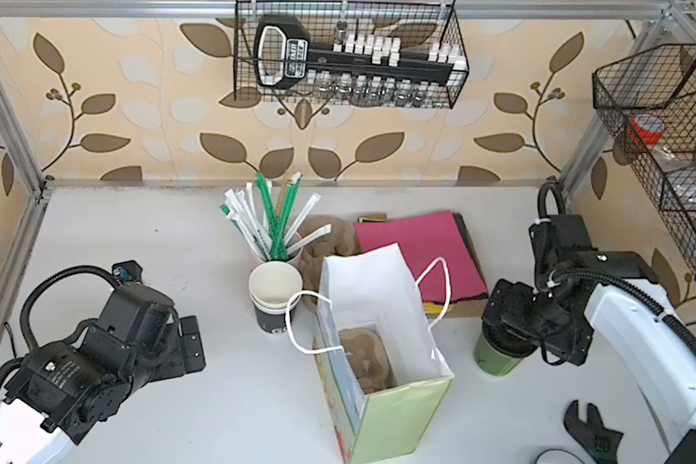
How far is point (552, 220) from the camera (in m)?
0.683
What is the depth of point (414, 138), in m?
1.170
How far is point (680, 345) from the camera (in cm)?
50.0
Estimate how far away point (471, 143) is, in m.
1.175
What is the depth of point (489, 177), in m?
1.245
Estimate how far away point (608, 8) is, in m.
0.917
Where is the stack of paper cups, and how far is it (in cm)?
(273, 284), 91.7 cm
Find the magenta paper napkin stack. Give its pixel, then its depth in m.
(438, 249), 1.054 m
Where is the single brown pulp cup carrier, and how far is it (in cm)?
(363, 348), 95.5 cm
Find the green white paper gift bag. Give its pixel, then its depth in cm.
(385, 378), 90.0 cm
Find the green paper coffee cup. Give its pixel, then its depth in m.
(494, 361), 0.878 m
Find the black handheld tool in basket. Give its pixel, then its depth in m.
(284, 54), 0.853 m
